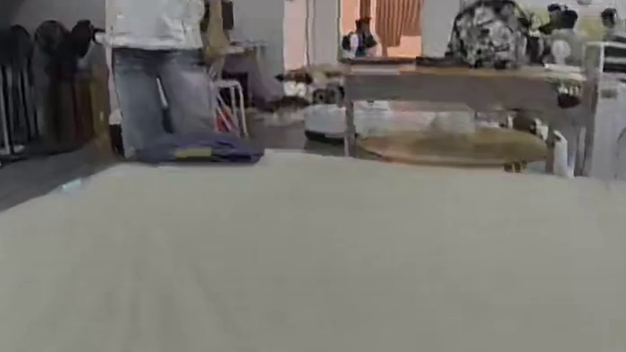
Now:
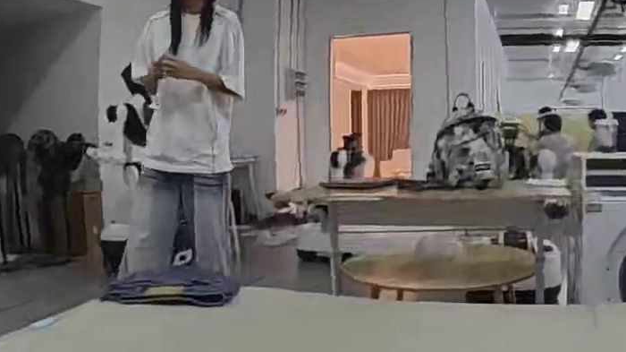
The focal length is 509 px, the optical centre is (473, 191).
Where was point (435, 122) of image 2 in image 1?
[451, 7]
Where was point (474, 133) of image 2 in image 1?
[494, 15]
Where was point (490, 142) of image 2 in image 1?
[510, 25]
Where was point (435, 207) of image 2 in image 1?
[454, 83]
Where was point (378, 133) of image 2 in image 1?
[387, 21]
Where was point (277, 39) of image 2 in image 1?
out of view
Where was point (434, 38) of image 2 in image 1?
out of view
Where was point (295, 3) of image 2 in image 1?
out of view
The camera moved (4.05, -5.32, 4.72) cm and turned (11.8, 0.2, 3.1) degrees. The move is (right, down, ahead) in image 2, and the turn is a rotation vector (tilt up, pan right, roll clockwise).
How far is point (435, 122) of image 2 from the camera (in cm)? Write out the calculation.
In image 1: (451, 7)
Lens distortion: too large to triangulate
Estimated depth ≈ 646.1 cm
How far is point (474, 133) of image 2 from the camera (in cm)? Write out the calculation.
In image 1: (494, 15)
Lens distortion: too large to triangulate
Estimated depth ≈ 173.5 cm
